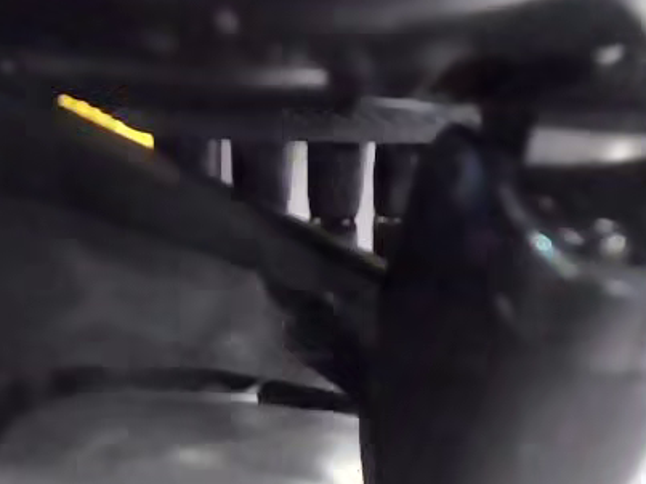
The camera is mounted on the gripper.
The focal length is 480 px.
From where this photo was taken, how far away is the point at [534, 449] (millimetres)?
53
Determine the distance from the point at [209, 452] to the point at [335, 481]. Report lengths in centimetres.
2.6
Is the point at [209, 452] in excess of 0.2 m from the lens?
no
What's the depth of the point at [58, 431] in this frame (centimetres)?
8.3
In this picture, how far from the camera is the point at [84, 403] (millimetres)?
82
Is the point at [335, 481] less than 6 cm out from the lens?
no
